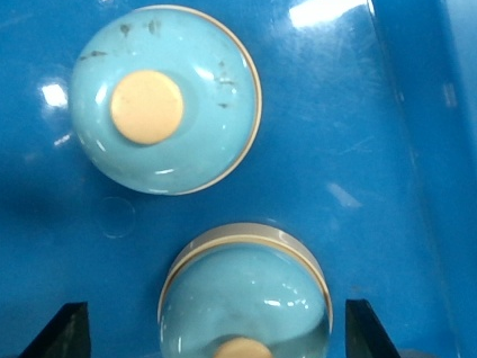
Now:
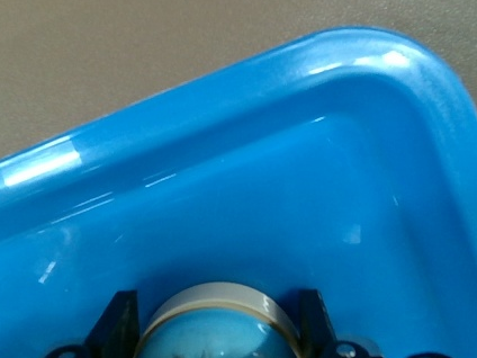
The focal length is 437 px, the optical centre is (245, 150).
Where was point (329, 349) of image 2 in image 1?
on the gripper
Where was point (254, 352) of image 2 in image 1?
moved
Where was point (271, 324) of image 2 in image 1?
moved
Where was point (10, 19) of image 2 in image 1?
out of view
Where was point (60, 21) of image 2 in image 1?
out of view
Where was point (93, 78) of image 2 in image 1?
out of view
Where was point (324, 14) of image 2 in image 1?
out of view
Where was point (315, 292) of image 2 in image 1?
on the gripper
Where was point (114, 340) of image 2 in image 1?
on the gripper
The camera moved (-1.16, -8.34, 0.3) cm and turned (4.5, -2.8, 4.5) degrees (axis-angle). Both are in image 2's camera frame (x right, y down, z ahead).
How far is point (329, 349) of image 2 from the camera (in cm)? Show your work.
In image 1: it moves with the camera, so can't triangulate
Estimated depth ≈ 11.3 cm
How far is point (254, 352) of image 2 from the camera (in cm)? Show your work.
In image 1: it moved, so can't triangulate
Estimated depth ≈ 12.8 cm
